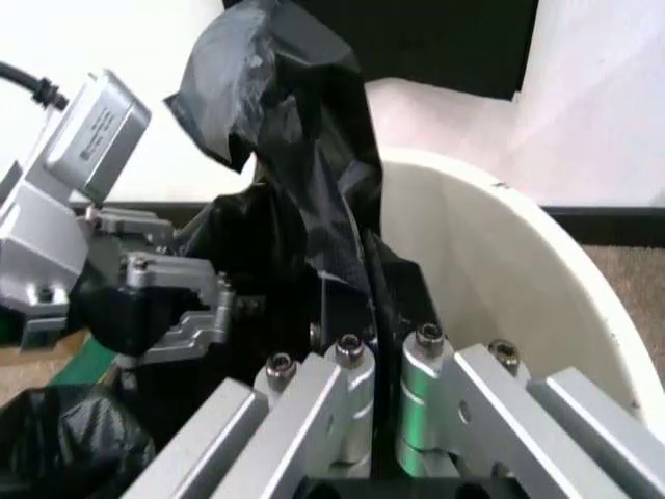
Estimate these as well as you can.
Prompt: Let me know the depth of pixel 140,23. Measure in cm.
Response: 42.9 centimetres

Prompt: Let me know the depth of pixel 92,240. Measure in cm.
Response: 16.7 centimetres

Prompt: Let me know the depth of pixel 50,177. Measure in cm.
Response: 14.4 centimetres

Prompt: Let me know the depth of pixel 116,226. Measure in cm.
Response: 18.2 centimetres

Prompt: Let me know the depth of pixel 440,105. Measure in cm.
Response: 41.3 centimetres

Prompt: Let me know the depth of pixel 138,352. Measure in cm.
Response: 16.4 centimetres

